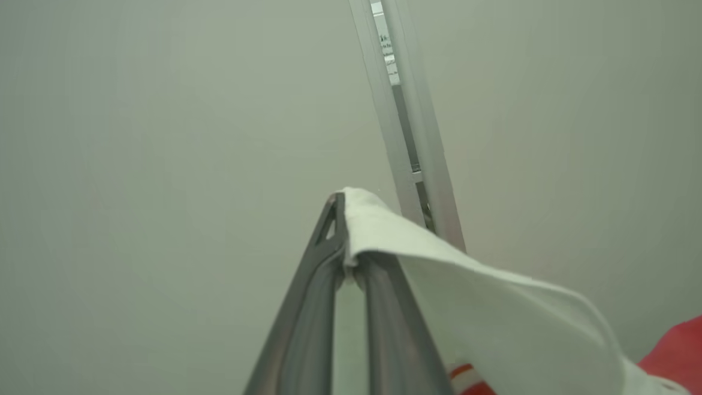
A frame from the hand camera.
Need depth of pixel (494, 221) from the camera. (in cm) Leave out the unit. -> 45
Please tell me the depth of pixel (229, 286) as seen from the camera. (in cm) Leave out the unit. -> 41
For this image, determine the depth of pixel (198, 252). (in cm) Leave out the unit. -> 41
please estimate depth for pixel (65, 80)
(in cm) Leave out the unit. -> 37
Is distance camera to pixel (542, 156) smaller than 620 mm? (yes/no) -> yes
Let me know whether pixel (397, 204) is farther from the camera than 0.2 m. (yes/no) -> yes
